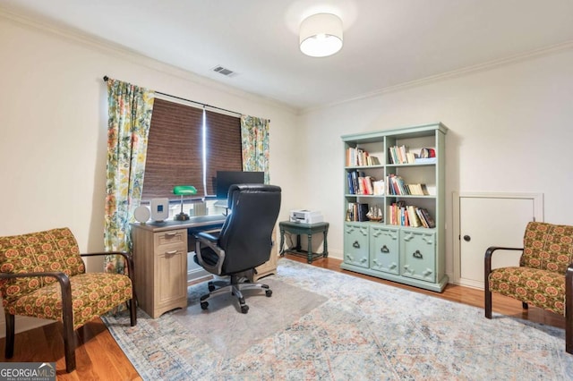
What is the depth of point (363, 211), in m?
3.510
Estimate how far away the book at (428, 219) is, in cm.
299.0
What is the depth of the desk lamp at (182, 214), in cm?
273.4
